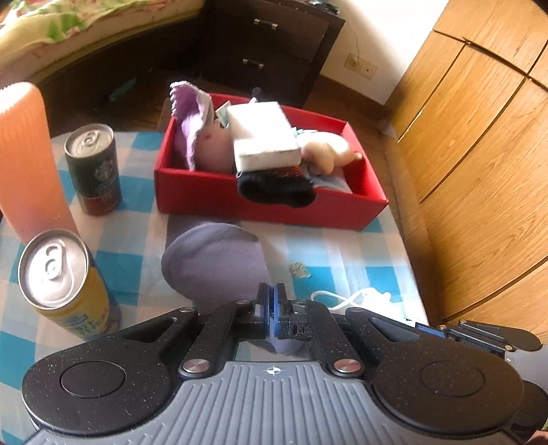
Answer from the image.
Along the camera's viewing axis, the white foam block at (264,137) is 8.6in out.
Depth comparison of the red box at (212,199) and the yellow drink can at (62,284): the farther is the red box.
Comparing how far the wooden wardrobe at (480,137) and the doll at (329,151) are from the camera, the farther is the wooden wardrobe.
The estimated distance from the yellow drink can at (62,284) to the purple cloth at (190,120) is 7.5in.
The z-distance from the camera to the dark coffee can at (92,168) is 7.3in.
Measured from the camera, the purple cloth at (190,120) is 9.0in away.
